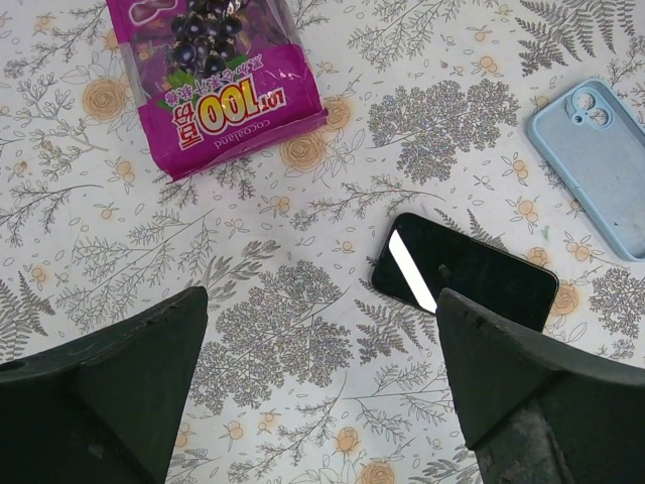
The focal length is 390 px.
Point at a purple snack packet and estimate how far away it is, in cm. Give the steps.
Position in the image: (223, 81)
Edges: (135, 92), (297, 34)
Span in the image = sqrt((297 - 135)**2 + (92 - 34)**2) = 172 px
True span ~ 12.2 cm
Distance from the camera = focal length * true span / span in the image = 390 * 12.2 / 172 = 27.7 cm
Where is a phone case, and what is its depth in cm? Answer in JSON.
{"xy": [590, 136], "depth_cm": 33.5}
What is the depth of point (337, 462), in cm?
32.2
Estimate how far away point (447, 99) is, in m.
0.340
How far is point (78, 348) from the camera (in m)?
0.086
